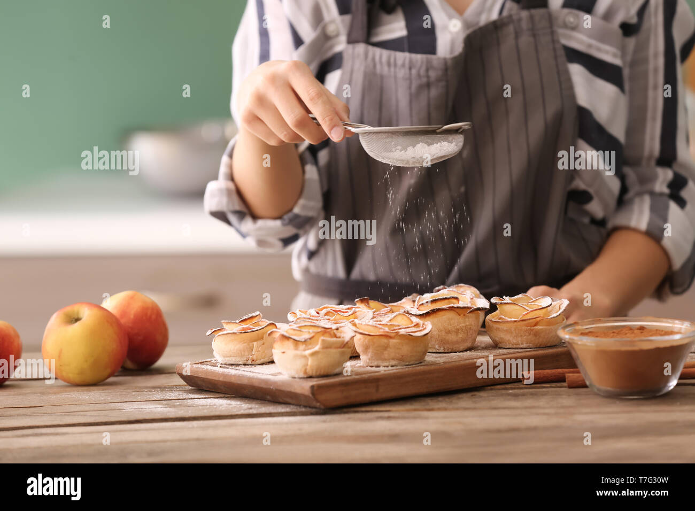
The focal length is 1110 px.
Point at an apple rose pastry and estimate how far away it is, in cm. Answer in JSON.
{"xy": [334, 318], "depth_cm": 100.1}
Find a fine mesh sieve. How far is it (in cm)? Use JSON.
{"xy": [409, 141], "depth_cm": 104.3}
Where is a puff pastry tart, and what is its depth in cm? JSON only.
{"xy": [525, 321], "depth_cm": 98.7}
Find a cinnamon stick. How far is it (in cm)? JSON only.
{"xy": [548, 376], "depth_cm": 92.7}
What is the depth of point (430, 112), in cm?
118.0
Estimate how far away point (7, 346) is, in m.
0.995
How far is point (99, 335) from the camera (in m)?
0.984
